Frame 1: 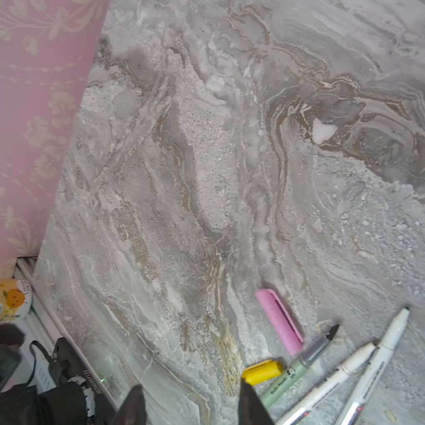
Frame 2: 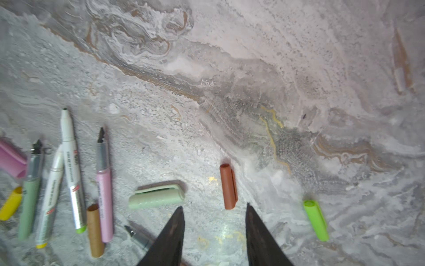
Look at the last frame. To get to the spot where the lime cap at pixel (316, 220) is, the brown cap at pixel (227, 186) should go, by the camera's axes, 8.7 cm to the right, 3.1 cm down and 0.2 cm forward.
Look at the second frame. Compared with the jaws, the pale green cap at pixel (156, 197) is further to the left in the image.
